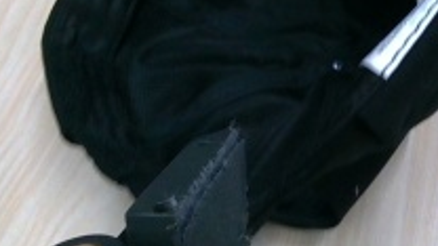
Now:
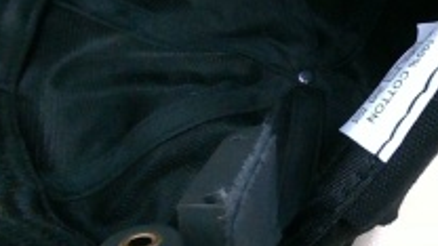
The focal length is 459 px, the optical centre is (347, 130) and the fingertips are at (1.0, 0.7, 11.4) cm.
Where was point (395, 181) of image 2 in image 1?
[396, 95]
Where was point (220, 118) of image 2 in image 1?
[268, 91]
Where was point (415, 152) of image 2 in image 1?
[409, 73]
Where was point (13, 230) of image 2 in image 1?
[115, 148]
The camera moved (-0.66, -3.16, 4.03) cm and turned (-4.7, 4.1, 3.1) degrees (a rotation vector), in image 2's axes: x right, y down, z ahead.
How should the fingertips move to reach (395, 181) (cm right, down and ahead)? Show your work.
In image 1: (396, 95)
Lens distortion: small
Without the rotation = (396, 95) rotated by (4.7, -4.1, -3.1) degrees = (360, 55)
Parallax in y = 55 − 181 = -126 px
Pixels from centre = 55 − 130 = -75 px
Depth = (focal length × move down − pixels from centre × move ahead) ÷ parallax = (459 × (-3.16) − (-75) × 4.03) ÷ (-126) = (-1450.44 − (-302.25)) ÷ (-126) = -1148.19 ÷ (-126) = 9.1 cm
Right of the camera = (x − centre x) × depth ÷ focal length = (395 − 347) × 9.1 ÷ 459 = 1.0 cm
Down from the camera = (y − centre y) × depth ÷ focal length = (181 − 130) × 9.1 ÷ 459 = 1.0 cm
Offset = (right, down, depth) − fingertips = (1.0, 1.0, 9.1) − (1.0, 0.7, 11.4) = (0.0, 0.3, -2.3) cm
Would closing now pinch that exact spot? yes
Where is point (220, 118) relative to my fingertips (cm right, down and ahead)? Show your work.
In image 1: (268, 91)
Lens distortion: small
Without the rotation = (268, 91) rotated by (4.7, -4.1, -3.1) degrees = (230, 57)
Parallax in y = 57 − 118 = -61 px
Pixels from centre = 57 − 130 = -73 px
Depth = (focal length × move down − pixels from centre × move ahead) ÷ parallax = (459 × (-3.16) − (-73) × 4.03) ÷ (-61) = (-1450.44 − (-294.19)) ÷ (-61) = -1156.25 ÷ (-61) = 19.0 cm
Right of the camera = (x − centre x) × depth ÷ focal length = (220 − 347) × 19.0 ÷ 459 = -5.3 cm
Down from the camera = (y − centre y) × depth ÷ focal length = (118 − 130) × 19.0 ÷ 459 = -0.5 cm
Offset = (right, down, depth) − fingertips = (-5.3, -0.5, 19.0) − (1.0, 0.7, 11.4) = (-6.3, -1.2, 7.6) cm
Would closing now pinch that exact spot? no
